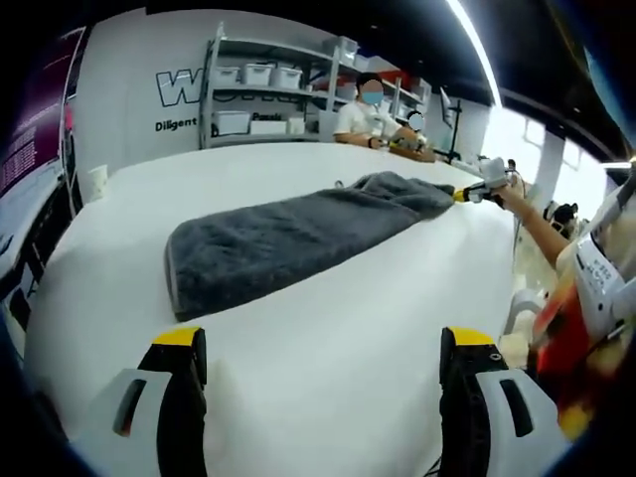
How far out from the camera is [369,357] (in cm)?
13.9

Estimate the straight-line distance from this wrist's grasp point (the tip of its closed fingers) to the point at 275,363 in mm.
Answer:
48

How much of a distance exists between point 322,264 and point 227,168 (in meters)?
0.502

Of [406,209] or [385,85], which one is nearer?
[406,209]

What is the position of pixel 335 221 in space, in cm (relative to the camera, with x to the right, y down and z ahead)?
(1.9, -2.6, 30.3)

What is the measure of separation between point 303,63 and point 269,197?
3.145 meters

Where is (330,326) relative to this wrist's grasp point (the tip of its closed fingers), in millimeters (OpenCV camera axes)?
(9, 21, 38)

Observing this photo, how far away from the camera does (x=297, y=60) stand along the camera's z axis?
6.924 feet

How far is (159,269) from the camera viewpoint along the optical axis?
18.3 cm

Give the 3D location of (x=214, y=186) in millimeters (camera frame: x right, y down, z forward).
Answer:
(-242, -118, 418)

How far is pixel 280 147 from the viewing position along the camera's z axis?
96.8 centimetres

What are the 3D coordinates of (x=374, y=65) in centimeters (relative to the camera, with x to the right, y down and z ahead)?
(106.7, -355.3, 311.8)

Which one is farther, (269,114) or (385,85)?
(385,85)

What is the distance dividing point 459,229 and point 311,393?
1.312 ft

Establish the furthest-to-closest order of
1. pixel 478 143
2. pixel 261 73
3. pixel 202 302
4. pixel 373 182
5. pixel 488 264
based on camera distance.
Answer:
pixel 478 143 > pixel 261 73 > pixel 373 182 > pixel 488 264 > pixel 202 302

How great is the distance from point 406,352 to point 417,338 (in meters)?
0.019

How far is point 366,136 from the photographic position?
1.405 m

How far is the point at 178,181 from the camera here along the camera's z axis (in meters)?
0.441

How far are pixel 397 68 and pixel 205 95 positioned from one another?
423.6 cm

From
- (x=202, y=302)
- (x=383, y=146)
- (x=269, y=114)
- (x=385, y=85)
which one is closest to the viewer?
(x=202, y=302)

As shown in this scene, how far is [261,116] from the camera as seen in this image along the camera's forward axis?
2.457 metres

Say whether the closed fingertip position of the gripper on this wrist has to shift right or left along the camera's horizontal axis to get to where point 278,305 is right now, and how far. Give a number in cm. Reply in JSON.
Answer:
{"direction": "left", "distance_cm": 3.5}

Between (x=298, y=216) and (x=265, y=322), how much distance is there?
0.180 meters

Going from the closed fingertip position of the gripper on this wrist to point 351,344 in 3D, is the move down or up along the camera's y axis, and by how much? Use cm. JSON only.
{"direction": "down", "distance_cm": 3.2}

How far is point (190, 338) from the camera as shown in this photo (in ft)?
0.268

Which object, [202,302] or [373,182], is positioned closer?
[202,302]

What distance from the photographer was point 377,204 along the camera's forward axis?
36.1cm
